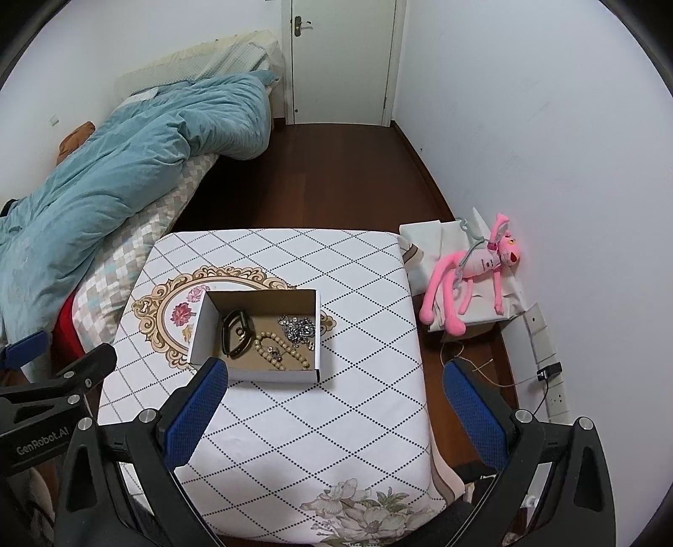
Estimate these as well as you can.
**Question:** Tell me the distance between the camera and the point at x=393, y=106. In inches, please.
**Answer:** 73.0

**Question:** What distance is the open cardboard box seen at x=202, y=333 from the camera at? In inches, please.
**Answer:** 13.7

**Question:** From where this photo was taken, how far away is the pink plush toy seen at x=475, y=274? In inches, please.
**Answer:** 30.7

**Question:** Seen from the camera, which is farther off, the point at x=230, y=209 or the white diamond-pattern cloth seen at x=337, y=404?
**Answer:** point at x=230, y=209

**Question:** Depth to the point at x=404, y=418, please. In inches, please.
**Answer:** 13.2

